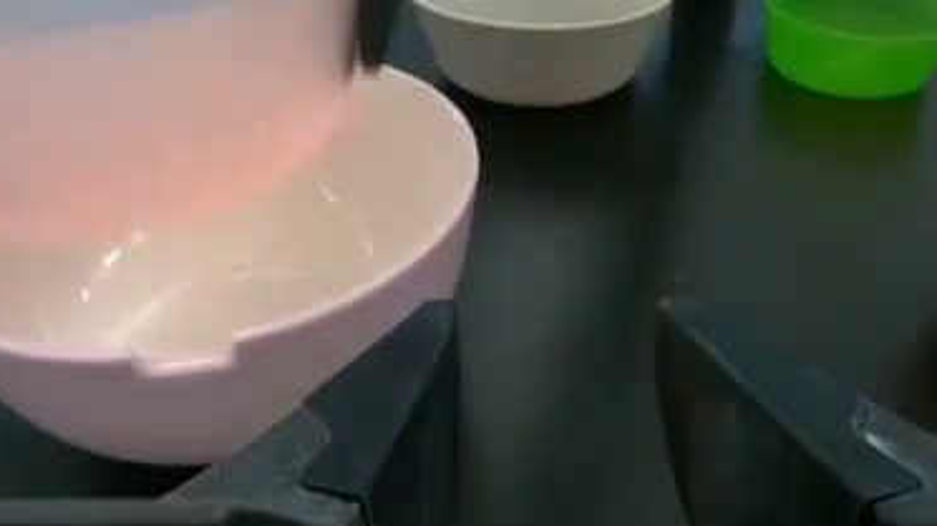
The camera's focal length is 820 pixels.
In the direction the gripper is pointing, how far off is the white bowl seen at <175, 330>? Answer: 17.9 centimeters
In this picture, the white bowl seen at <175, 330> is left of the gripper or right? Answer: Left
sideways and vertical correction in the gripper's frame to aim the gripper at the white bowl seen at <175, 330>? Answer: Left: 12.9 centimeters, then down: 10.1 centimeters
